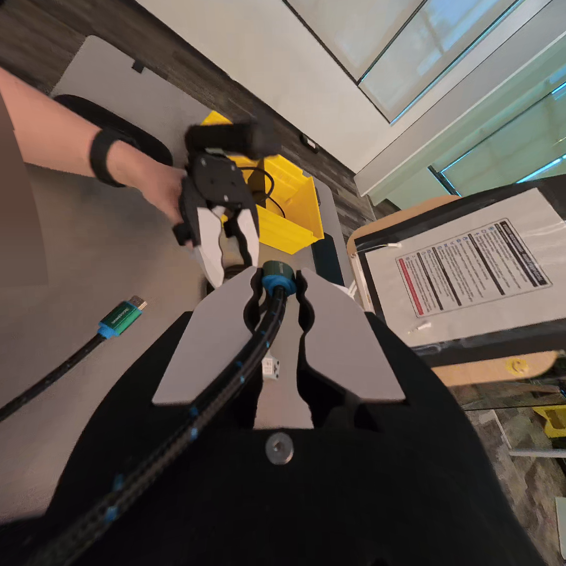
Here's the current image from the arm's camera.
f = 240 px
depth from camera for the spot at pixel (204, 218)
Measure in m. The camera is 0.262 m from the spot at pixel (204, 218).
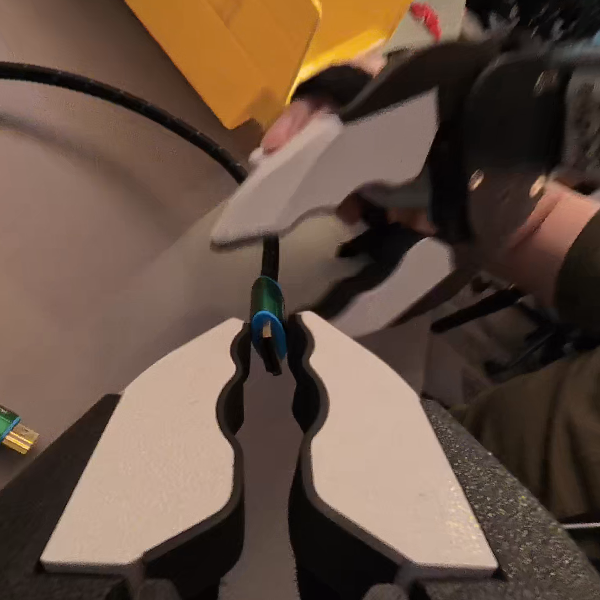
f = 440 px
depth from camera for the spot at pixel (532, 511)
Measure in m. The camera is 0.070 m from the spot at pixel (532, 511).
